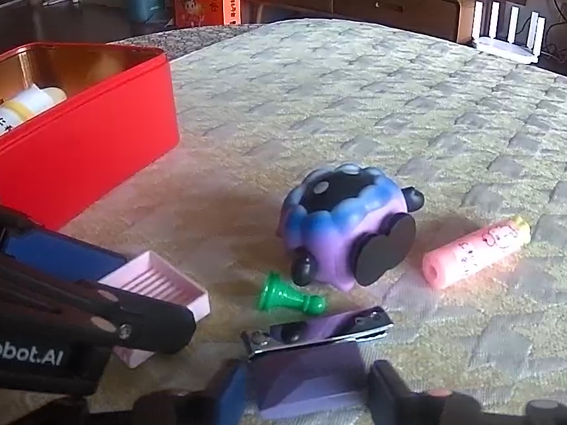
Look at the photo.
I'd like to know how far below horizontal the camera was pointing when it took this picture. Roughly 35°
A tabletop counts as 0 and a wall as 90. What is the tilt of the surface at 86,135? Roughly 90°
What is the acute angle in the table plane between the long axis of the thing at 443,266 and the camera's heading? Roughly 68°
